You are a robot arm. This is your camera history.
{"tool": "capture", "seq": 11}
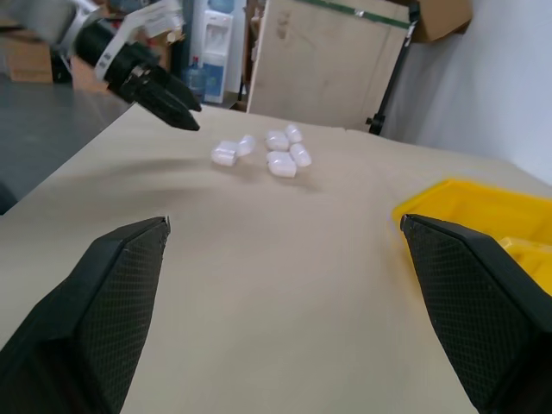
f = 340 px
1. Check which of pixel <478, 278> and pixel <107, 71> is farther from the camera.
pixel <107, 71>
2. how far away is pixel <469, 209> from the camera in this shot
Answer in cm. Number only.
36.4
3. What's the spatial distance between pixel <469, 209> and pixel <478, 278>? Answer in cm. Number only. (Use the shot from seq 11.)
34.2
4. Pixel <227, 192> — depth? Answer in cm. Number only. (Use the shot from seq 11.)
38.2
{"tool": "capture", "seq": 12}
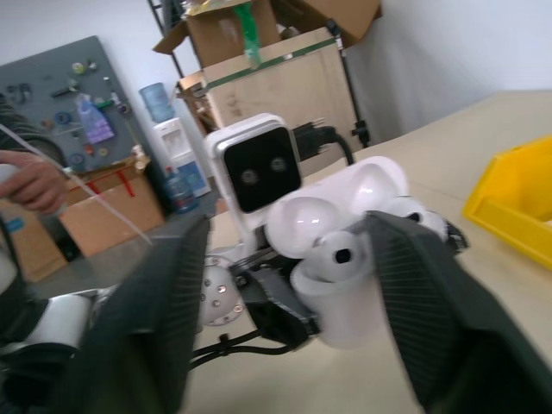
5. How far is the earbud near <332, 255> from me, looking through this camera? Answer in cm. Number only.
10.4
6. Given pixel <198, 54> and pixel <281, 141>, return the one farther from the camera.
pixel <198, 54>
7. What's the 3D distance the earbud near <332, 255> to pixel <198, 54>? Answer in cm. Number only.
107.5
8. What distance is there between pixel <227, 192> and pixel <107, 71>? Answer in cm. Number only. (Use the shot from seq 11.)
17.2
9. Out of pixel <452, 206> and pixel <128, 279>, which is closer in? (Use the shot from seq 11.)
pixel <128, 279>
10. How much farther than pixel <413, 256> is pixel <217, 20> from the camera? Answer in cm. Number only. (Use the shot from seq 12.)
94.9
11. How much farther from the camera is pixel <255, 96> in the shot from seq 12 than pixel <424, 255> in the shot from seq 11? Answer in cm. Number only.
99.2
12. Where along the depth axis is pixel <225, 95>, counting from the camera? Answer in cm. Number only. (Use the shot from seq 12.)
105.6
